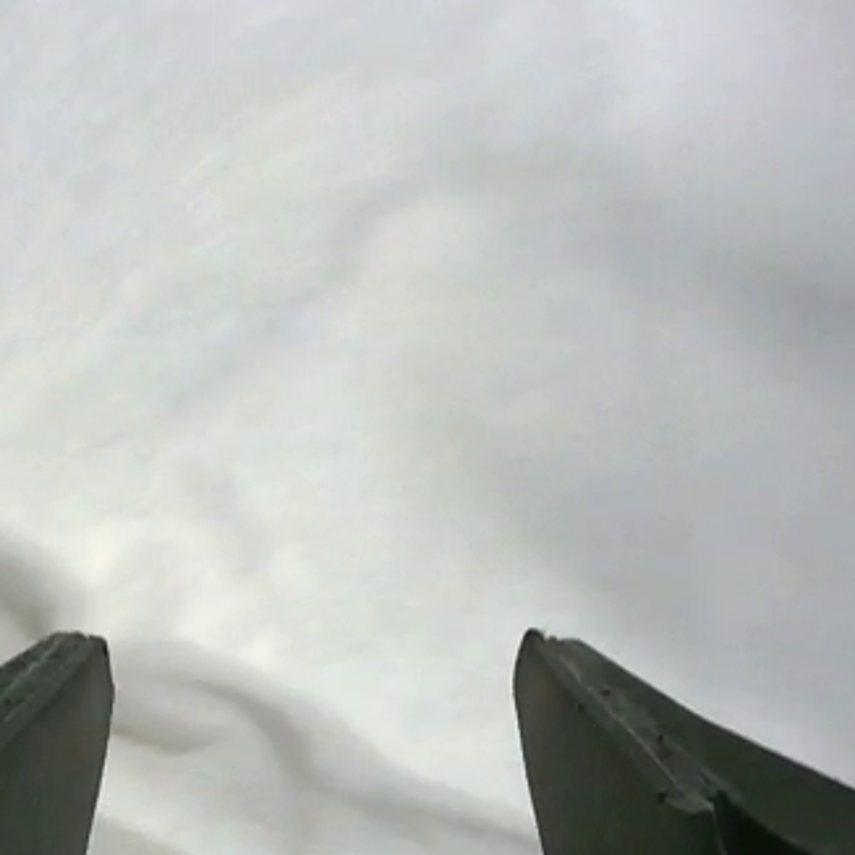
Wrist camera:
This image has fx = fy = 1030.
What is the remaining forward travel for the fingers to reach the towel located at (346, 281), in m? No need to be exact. 0.12 m ahead.
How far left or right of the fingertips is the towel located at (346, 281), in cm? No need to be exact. Roughly 1 cm to the right.
